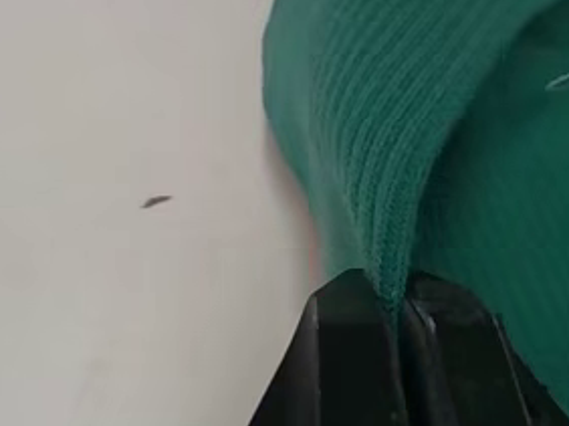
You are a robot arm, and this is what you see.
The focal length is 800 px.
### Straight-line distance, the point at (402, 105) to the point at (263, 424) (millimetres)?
54 mm

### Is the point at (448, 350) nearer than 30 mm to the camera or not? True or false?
false

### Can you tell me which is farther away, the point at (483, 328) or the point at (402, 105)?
the point at (402, 105)

